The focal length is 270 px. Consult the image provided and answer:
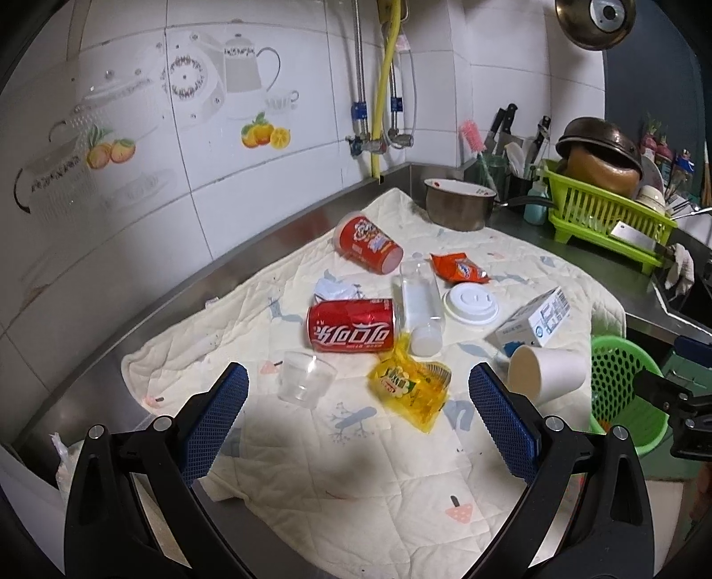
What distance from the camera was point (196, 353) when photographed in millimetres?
315

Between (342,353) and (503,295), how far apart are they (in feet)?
0.921

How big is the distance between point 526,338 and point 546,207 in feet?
1.796

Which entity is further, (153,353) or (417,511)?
(153,353)

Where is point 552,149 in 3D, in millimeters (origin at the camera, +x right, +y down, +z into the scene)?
(641, -456, 653)

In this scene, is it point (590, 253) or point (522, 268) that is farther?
point (590, 253)

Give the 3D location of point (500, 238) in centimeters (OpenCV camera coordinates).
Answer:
(33.4, -11.8, 57.8)

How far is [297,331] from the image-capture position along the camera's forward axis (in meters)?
0.390

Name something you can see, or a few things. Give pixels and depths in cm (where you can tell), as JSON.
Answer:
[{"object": "white paper cup", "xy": [547, 372], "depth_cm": 22.3}, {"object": "green dish rack", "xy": [609, 214]}, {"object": "white lid", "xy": [473, 303], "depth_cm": 38.6}, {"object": "red cola can", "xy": [351, 330], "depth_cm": 32.1}, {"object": "red cup", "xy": [368, 242], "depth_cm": 47.4}, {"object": "clear bottle", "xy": [421, 307]}]

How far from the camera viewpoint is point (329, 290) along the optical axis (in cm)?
38.3

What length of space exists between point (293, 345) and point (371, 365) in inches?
4.46

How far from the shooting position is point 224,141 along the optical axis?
0.311m

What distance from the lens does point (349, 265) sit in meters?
0.524

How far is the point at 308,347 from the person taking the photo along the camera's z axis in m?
0.365

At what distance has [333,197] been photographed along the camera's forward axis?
0.526 m

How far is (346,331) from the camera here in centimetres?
32.2

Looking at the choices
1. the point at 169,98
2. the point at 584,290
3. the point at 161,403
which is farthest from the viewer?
the point at 584,290

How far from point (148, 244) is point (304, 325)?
0.822 feet
